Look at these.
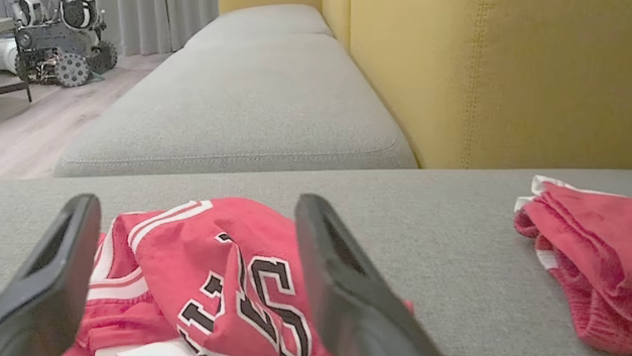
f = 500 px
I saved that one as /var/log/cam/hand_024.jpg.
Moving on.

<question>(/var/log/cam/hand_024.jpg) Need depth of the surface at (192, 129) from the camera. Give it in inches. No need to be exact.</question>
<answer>Around 30 inches</answer>
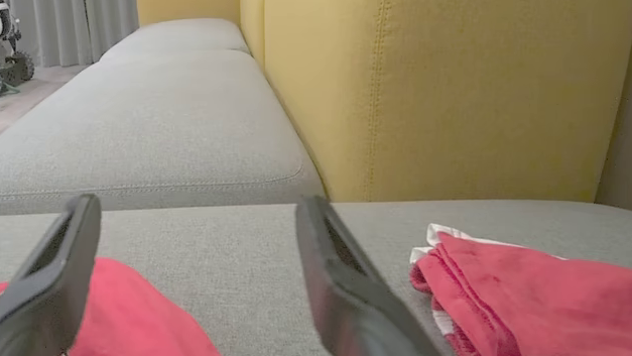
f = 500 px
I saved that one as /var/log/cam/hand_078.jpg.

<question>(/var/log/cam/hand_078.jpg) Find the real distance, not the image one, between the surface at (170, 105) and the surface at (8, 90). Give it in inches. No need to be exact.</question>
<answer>Around 94 inches</answer>
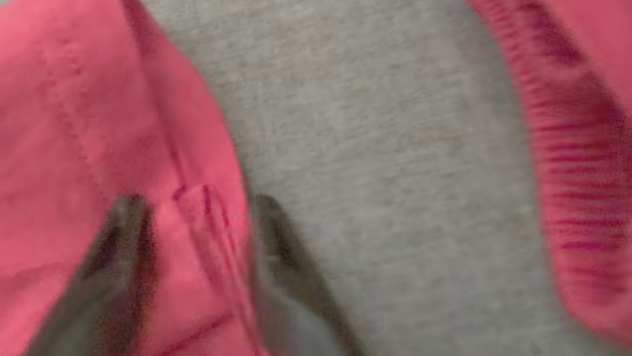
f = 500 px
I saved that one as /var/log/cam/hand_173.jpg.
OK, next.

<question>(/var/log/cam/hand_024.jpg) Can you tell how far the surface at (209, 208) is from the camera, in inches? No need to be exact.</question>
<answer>Around 13 inches</answer>
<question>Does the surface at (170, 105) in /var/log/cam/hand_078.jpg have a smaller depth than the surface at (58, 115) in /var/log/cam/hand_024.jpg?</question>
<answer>Yes</answer>
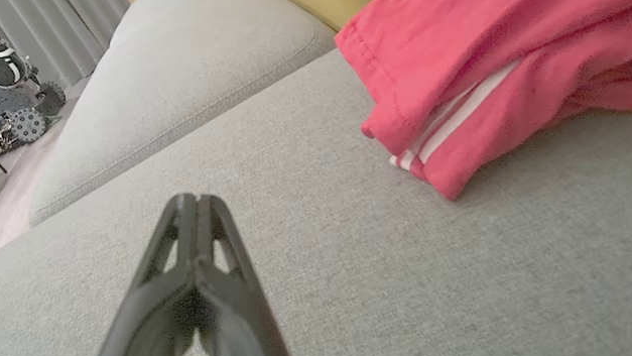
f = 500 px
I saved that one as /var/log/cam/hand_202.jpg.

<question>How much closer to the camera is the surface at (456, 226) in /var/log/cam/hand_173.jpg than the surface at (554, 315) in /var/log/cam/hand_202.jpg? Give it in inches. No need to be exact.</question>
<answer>4 inches</answer>
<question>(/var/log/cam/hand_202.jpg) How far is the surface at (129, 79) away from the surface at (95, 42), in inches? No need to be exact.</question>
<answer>Around 119 inches</answer>
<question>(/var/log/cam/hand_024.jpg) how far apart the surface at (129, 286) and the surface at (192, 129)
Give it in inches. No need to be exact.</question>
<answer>Around 19 inches</answer>
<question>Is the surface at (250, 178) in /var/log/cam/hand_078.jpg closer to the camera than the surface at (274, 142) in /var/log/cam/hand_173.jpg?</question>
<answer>No</answer>
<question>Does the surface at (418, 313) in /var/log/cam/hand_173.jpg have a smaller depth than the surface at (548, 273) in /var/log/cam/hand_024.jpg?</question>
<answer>Yes</answer>
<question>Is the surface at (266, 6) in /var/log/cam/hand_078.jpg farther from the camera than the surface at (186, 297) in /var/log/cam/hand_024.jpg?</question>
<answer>Yes</answer>
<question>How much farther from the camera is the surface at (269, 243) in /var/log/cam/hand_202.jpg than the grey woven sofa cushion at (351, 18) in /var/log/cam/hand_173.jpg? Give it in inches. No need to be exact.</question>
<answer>7 inches</answer>
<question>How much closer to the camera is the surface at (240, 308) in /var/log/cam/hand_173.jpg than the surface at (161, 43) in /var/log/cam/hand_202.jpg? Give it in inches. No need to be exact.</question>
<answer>36 inches</answer>
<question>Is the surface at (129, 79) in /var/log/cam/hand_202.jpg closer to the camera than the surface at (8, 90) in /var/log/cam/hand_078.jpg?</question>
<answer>Yes</answer>
